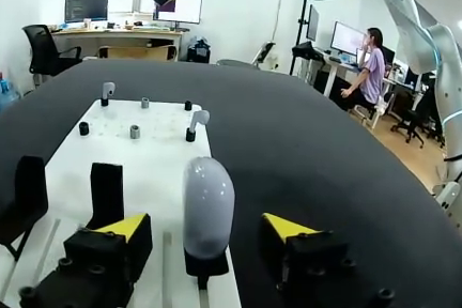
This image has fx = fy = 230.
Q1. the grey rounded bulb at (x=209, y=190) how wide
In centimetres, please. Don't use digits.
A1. two centimetres

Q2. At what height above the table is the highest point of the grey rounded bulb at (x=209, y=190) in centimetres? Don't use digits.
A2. seven centimetres

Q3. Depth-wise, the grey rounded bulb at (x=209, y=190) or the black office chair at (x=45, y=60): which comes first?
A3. the grey rounded bulb

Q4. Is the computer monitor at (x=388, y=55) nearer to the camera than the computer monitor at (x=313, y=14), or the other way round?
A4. the computer monitor at (x=313, y=14)

